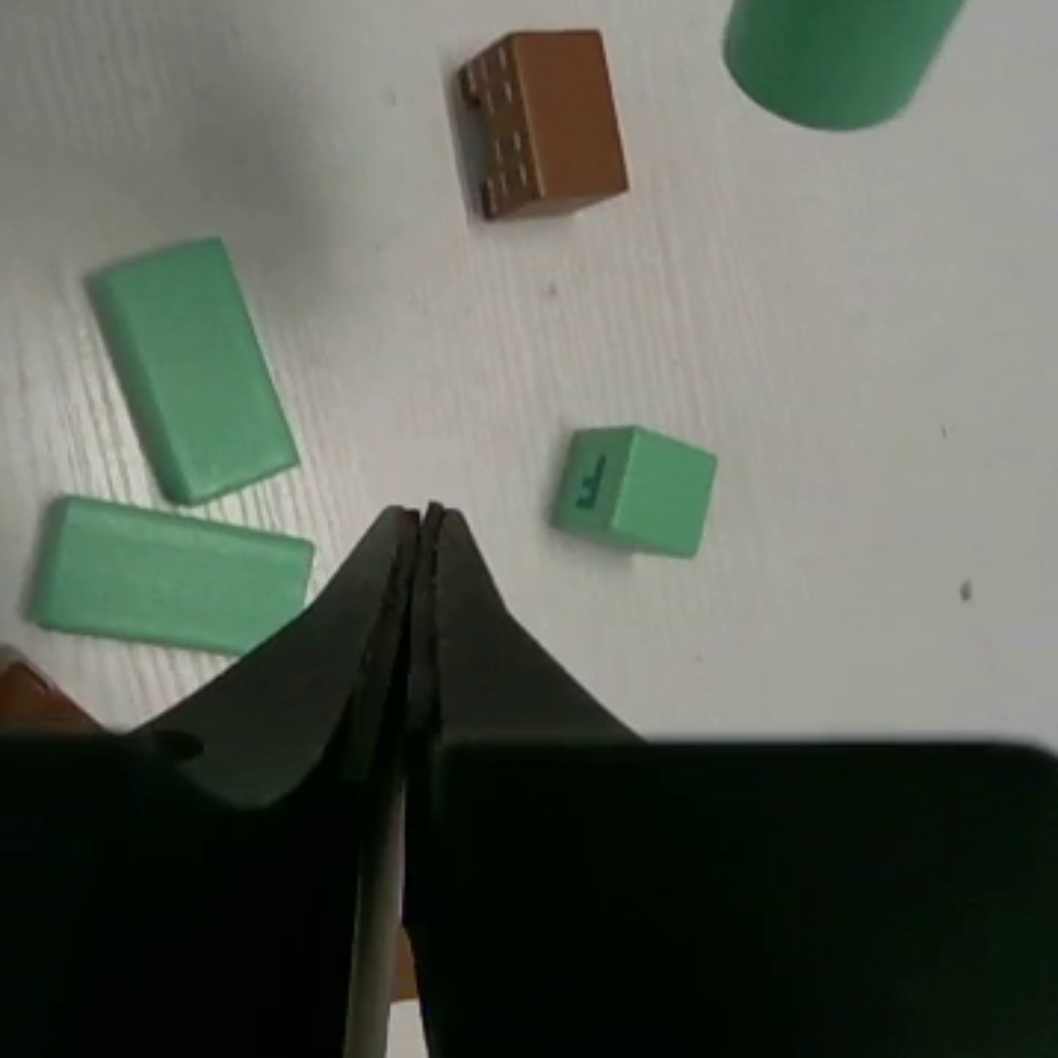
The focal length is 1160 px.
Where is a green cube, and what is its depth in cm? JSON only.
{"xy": [636, 486], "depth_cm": 30.5}
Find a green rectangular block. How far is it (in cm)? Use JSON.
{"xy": [169, 308], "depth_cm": 27.0}
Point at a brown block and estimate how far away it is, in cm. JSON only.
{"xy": [539, 93], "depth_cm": 30.1}
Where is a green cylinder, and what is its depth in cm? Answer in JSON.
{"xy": [834, 42], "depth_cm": 15.1}
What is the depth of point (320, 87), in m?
0.305
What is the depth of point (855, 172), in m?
0.384
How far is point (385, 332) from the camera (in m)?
0.309
